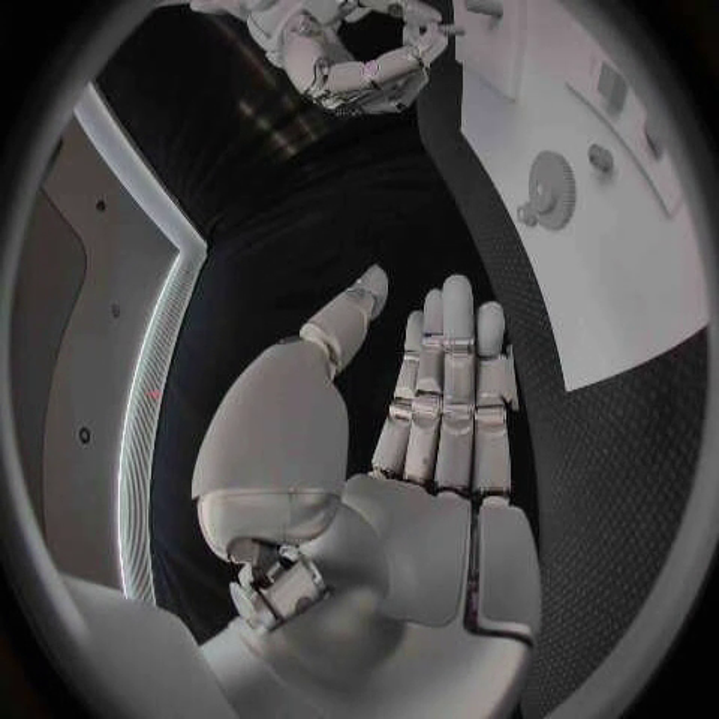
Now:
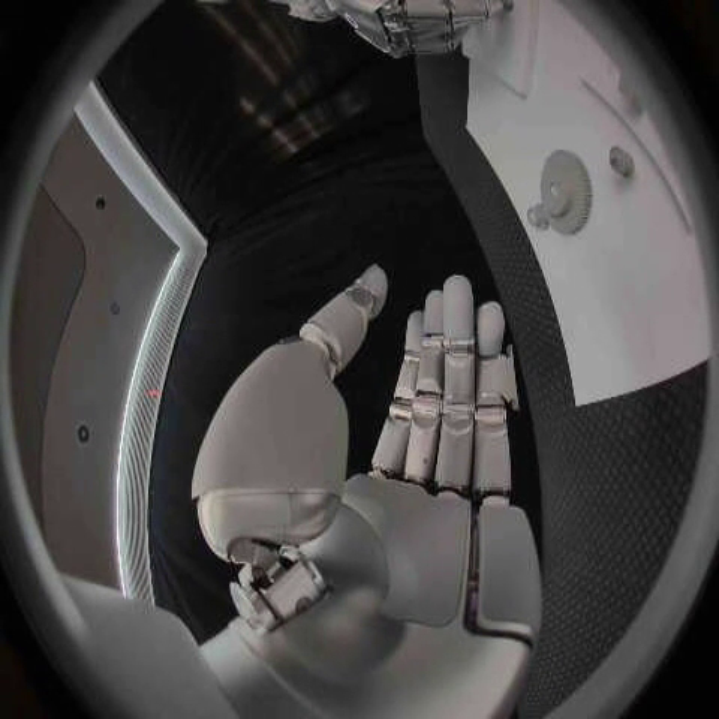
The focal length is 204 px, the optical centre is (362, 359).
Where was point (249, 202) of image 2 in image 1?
[249, 205]
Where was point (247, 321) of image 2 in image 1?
[248, 321]
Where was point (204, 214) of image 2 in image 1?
[204, 217]
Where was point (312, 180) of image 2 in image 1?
[311, 182]
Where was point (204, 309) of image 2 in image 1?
[205, 310]
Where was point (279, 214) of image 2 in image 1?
[279, 216]
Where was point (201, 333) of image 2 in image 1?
[202, 334]
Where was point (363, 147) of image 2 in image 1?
[361, 149]
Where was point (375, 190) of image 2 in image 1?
[373, 192]
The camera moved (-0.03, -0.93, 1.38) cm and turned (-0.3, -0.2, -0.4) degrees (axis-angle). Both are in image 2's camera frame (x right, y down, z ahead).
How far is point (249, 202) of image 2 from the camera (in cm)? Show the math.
Same point in image 1: (249, 205)
Lens distortion: too large to triangulate
Depth: about 125.8 cm
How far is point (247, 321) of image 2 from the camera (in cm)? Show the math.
Same point in image 1: (248, 321)
Lens distortion: too large to triangulate
Depth: about 94.0 cm
